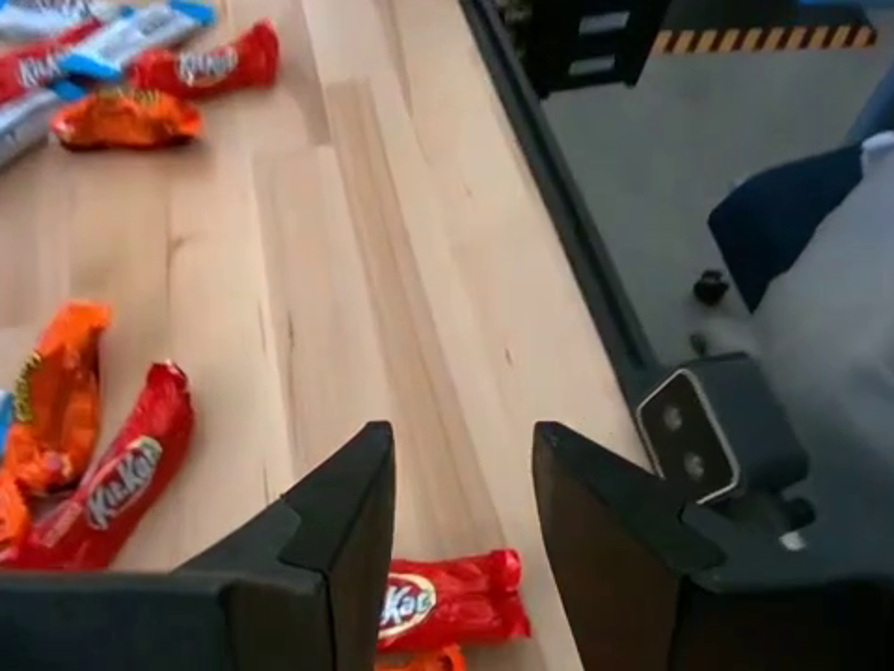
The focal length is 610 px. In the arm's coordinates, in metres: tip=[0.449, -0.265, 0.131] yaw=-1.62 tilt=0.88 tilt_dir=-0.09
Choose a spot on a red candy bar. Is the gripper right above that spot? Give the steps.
Red candy bar: pixel (444, 601)
Where the gripper would land: (428, 567)
Error right in the image ≈ 0.006 m
Error up in the image ≈ -0.012 m
Image right, in the arm's axes = (cos(yaw), sin(yaw)) = (cos(-1.62), sin(-1.62)) = (-0.049, -0.999)
Image up, in the arm's axes = (-sin(yaw), cos(yaw)) = (0.999, -0.049)
Move = error right × image right + error up × image up = 0.006 × (-0.049, -0.999) + (-0.012) × (0.999, -0.049) = (-0.012, -0.005) m
New position = tip + move = (0.449, -0.265) + (-0.012, -0.005) = (0.437, -0.270) m
Distance to move = √((-0.012)² + (-0.005)²) = 0.013 m
Lined up (within 0.02 m)? 0.013 < 0.02, so yes
